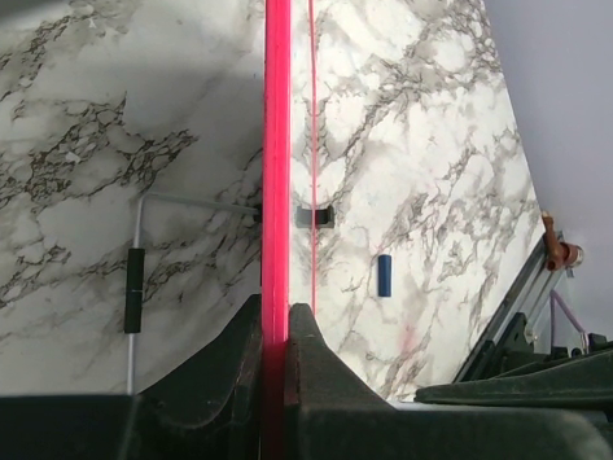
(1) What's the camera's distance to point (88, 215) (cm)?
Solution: Around 30 cm.
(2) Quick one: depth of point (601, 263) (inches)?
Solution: Around 33 in.
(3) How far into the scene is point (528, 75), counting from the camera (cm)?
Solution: Around 77 cm.
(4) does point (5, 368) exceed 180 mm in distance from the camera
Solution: Yes.
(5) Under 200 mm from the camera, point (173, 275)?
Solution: No.
